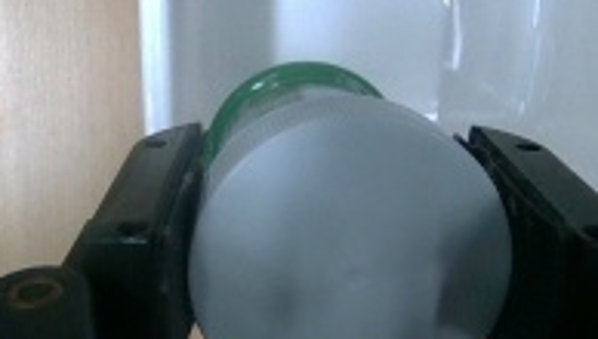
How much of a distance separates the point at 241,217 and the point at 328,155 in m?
0.013

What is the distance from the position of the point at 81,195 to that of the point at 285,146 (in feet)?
0.742

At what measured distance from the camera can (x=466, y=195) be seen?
82 millimetres

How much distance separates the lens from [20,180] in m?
0.279

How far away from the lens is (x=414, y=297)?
84mm

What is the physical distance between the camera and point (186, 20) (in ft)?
0.899

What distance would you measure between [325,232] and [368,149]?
0.037 feet

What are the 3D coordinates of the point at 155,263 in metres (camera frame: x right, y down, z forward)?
(-0.016, 0.010, 0.073)

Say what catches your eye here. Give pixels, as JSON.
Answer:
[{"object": "green band", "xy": [288, 84]}]

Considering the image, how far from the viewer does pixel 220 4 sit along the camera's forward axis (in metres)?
0.275

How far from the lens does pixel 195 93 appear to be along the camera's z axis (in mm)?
281

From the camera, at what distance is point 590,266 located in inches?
2.92

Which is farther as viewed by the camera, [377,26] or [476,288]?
[377,26]

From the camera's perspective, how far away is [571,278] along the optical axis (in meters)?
0.075

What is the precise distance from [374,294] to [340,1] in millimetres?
218

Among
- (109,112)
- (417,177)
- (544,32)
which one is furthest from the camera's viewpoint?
(544,32)

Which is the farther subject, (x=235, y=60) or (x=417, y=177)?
(x=235, y=60)

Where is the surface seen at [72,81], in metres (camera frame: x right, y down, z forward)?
(-0.094, -0.037, 0.273)
